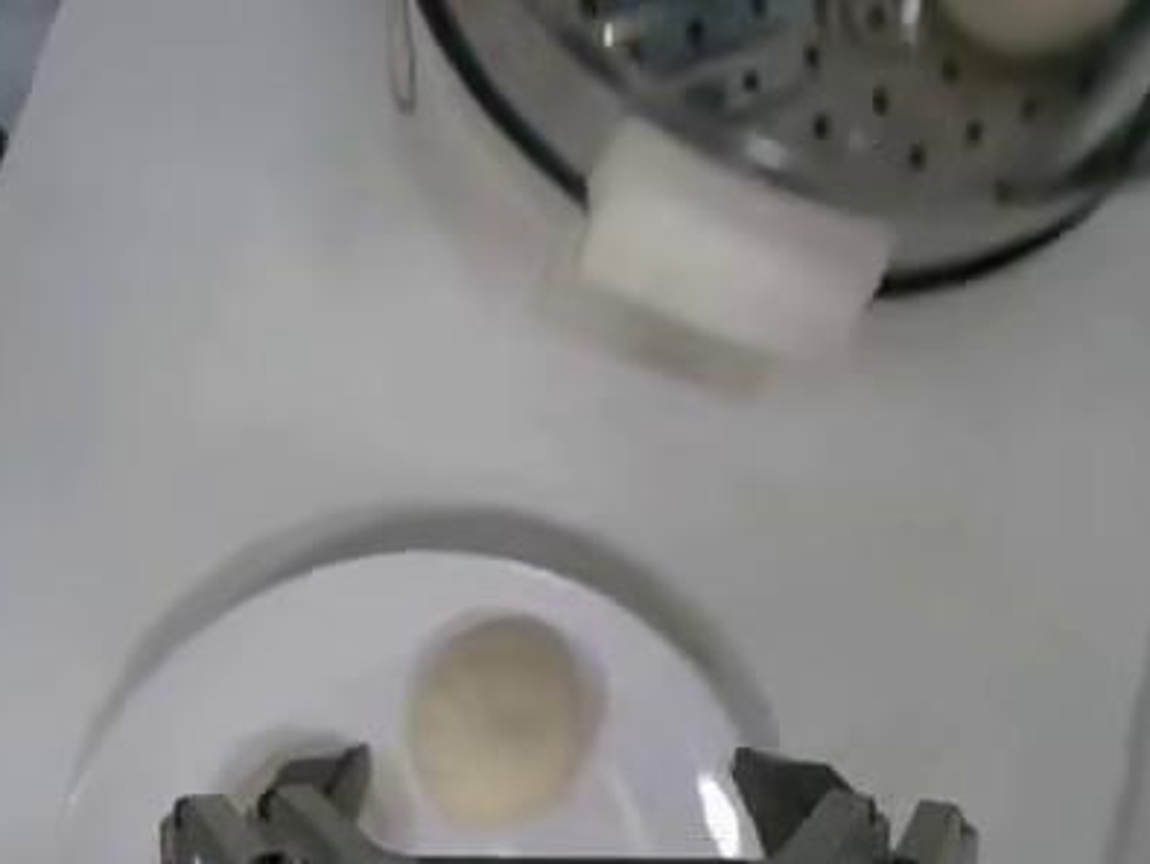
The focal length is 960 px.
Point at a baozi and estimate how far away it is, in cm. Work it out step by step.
Position in the image: (500, 713)
Opposite edges: (453, 637), (546, 808)
Size in pixels = sqrt((546 - 453)^2 + (808 - 637)^2) = 195 px
Real size ≈ 8.2 cm
Depth = focal length * real size / size in pixels = 960 * 8.2 / 195 = 40.4 cm
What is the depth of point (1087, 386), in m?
0.448
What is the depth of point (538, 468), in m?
0.416
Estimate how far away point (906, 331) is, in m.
0.440
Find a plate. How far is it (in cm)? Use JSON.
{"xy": [237, 672], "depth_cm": 38.3}
